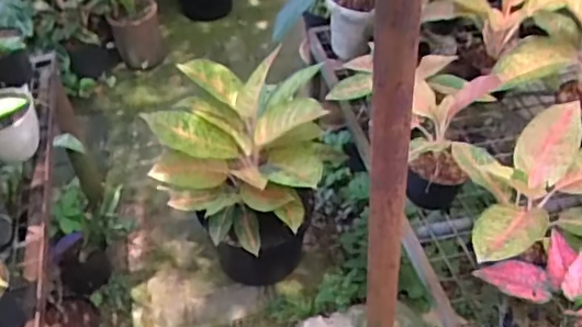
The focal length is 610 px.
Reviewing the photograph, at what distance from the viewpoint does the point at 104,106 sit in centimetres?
232.6

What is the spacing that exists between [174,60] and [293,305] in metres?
1.308

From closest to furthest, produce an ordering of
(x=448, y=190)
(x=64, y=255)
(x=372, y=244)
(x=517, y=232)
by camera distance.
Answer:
(x=517, y=232), (x=372, y=244), (x=448, y=190), (x=64, y=255)

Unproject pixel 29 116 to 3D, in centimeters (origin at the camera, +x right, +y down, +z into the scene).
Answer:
(-53.2, -9.5, 124.4)

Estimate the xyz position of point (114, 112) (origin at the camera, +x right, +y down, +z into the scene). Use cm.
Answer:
(-67.7, -19.6, 235.3)

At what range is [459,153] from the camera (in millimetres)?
1128

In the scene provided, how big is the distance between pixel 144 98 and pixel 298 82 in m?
0.968

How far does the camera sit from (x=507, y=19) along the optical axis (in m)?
1.621

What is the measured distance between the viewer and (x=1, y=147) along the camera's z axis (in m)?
1.183

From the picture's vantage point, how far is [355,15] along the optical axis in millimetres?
1676

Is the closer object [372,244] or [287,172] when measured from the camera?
[372,244]

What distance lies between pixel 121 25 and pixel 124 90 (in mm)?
271

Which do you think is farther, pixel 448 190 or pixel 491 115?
pixel 491 115

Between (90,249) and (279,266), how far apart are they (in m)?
0.537

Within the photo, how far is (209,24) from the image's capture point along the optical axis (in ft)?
9.259

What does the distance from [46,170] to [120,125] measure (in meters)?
1.113

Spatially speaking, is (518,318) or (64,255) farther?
(64,255)

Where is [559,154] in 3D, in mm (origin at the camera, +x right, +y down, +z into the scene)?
(473, -16, 1078)

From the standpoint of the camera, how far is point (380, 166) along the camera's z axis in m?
0.964

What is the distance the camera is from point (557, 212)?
1.068 meters

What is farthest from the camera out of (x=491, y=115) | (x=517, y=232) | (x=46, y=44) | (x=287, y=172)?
(x=46, y=44)

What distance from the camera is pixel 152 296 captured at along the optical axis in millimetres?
1780

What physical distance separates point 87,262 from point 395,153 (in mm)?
1128
